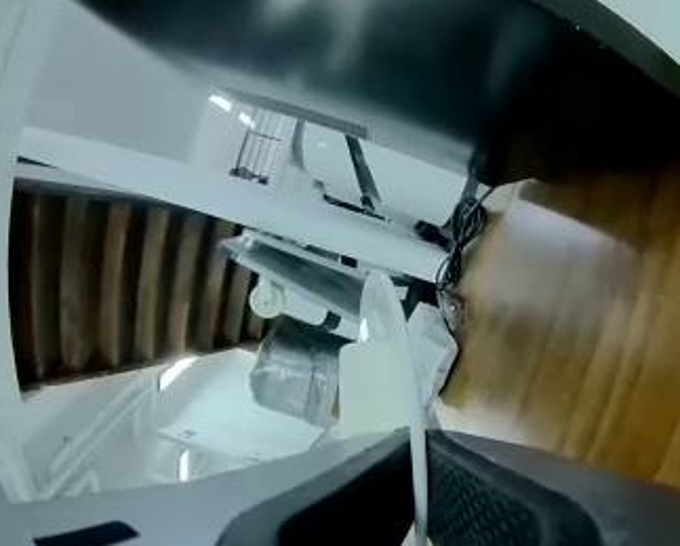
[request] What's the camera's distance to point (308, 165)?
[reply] About 209.8 centimetres
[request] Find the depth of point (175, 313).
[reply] About 396.4 centimetres
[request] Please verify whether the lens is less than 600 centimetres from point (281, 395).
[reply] Yes
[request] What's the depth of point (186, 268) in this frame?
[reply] About 384.1 centimetres
